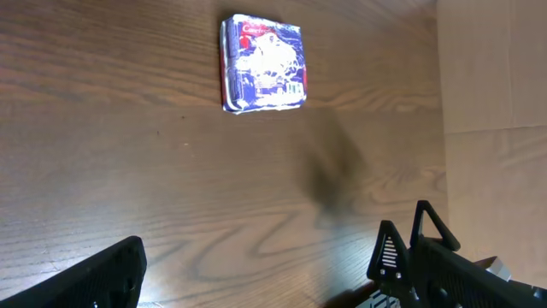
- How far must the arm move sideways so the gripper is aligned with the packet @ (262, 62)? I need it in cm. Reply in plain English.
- Compared with the fingertips, the packet @ (262, 62) sits off to the side by 1.7 cm to the left.
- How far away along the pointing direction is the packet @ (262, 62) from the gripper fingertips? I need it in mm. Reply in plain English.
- Depth-wise, along the approach, the packet @ (262, 62) lies in front of the fingers by 314 mm.
